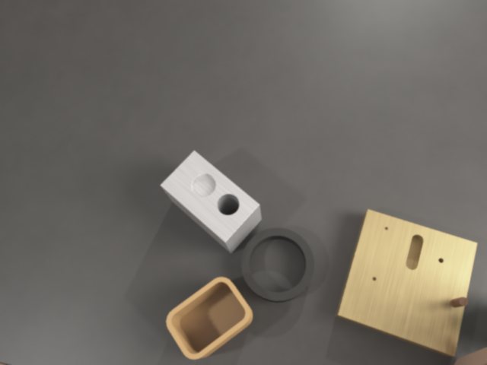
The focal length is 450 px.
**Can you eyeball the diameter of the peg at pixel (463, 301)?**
roughly 1.1 centimetres

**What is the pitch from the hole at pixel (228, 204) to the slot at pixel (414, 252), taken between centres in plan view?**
roughly 24.8 centimetres

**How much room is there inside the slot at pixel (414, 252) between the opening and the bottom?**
roughly 1.6 centimetres

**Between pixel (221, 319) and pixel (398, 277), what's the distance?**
roughly 23.8 centimetres

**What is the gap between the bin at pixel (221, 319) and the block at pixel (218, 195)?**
roughly 4.1 centimetres

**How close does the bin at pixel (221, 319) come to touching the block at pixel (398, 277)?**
roughly 11.0 centimetres

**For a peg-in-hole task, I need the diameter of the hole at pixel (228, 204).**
roughly 2.9 centimetres

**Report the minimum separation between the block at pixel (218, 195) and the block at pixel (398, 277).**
roughly 13.6 centimetres

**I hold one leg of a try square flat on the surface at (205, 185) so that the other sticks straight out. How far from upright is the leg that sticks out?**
roughly 0 degrees

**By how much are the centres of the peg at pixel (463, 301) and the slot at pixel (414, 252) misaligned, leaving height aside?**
roughly 7.7 centimetres

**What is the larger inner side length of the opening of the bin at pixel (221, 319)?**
roughly 8.4 centimetres

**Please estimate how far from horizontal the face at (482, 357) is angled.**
roughly 90 degrees

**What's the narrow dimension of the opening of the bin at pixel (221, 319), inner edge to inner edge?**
roughly 5.5 centimetres

